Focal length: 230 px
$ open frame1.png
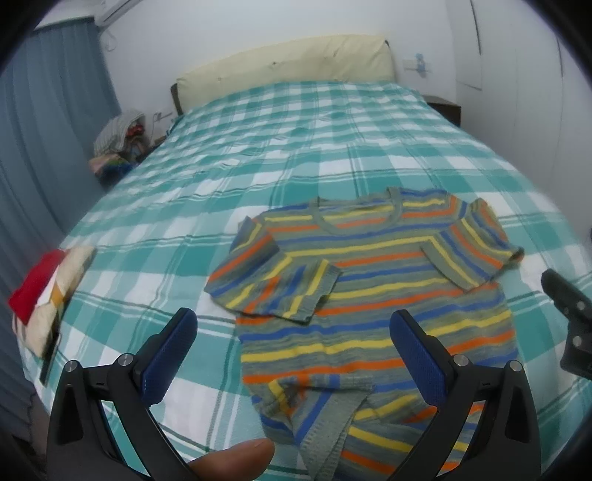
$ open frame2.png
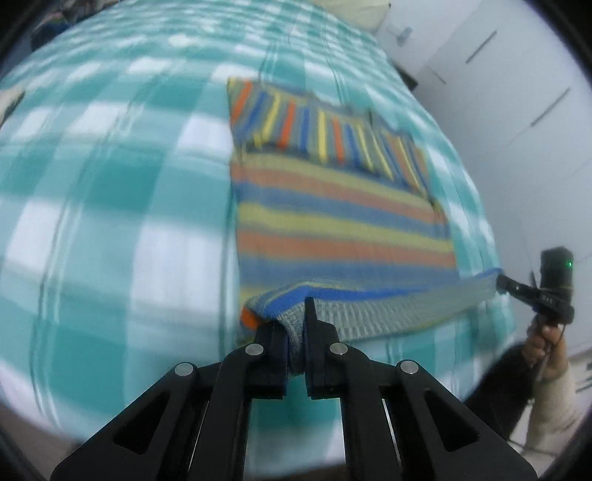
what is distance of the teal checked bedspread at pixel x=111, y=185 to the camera 16.0 cm
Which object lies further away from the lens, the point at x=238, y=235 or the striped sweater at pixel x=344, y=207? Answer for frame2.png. The striped sweater at pixel x=344, y=207
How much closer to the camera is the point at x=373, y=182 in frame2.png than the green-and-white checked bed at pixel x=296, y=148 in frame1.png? 39.0 cm
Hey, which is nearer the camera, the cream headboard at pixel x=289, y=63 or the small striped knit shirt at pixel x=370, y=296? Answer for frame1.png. The small striped knit shirt
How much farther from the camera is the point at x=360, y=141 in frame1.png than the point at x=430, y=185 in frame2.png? 24.3 cm
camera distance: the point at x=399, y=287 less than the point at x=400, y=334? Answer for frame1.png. No
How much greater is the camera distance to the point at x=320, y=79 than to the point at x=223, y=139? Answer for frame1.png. 20.4 cm
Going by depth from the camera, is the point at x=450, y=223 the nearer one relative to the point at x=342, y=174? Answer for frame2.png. No
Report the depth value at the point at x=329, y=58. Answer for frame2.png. 51.6 cm
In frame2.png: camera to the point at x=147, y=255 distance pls 15.4 cm
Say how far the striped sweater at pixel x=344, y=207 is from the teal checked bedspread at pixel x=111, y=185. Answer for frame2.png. 25.0 cm
